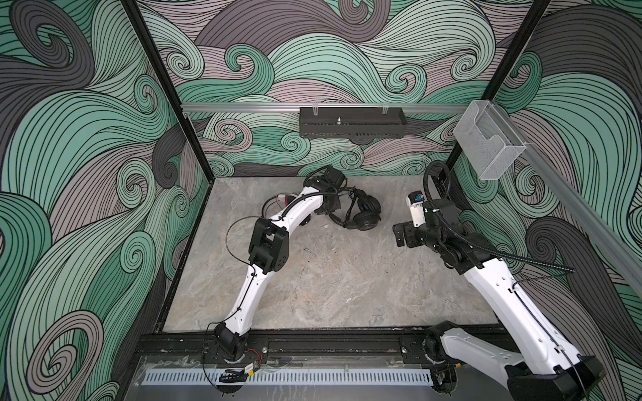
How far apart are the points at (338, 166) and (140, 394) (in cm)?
109.4
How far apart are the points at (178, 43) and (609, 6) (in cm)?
118.0
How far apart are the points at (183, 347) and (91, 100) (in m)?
0.746
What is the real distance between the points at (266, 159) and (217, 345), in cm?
83.7
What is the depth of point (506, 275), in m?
0.452
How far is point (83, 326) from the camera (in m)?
0.590
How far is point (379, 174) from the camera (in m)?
1.283
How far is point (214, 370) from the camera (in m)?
0.718
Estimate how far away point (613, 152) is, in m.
0.559
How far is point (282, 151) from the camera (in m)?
1.180
